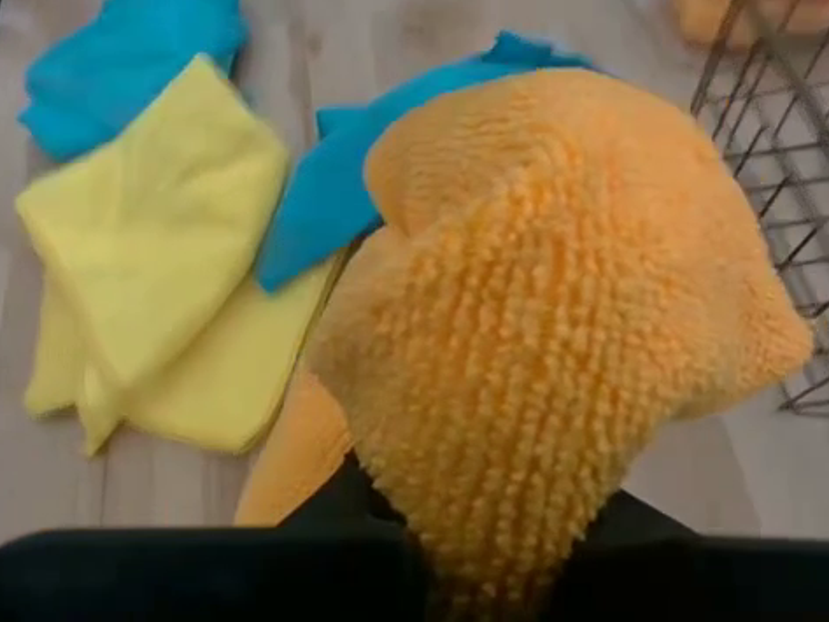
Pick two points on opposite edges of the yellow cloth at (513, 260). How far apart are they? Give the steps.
Actual size ≈ 5.6 cm
Endpoints: (427, 106), (628, 463)
Size in pixels = √((628 − 427)² + (463 − 106)²) = 410 px
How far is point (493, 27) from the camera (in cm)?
39.0
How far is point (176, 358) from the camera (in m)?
0.292
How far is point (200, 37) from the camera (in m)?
0.352
